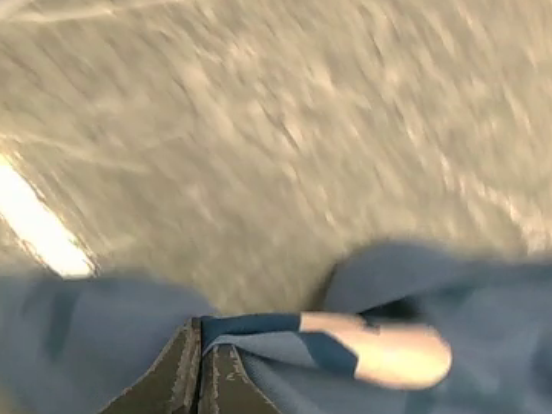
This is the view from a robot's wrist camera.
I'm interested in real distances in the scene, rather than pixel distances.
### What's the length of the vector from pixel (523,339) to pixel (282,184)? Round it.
distance from pixel (523,339) to pixel (282,184) is roughly 7 inches

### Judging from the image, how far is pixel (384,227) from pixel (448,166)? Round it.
The distance of pixel (384,227) from pixel (448,166) is about 3 inches.

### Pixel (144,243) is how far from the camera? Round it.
The range from the camera to pixel (144,243) is 13 inches.

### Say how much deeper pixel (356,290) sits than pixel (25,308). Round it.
In this image, pixel (356,290) is behind pixel (25,308) by roughly 3 inches.

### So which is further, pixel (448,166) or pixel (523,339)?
Of pixel (448,166) and pixel (523,339), the one with the larger depth is pixel (448,166).

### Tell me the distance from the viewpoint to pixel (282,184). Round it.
The camera depth at pixel (282,184) is 15 inches.

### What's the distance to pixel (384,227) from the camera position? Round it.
The camera sees pixel (384,227) at a depth of 16 inches.

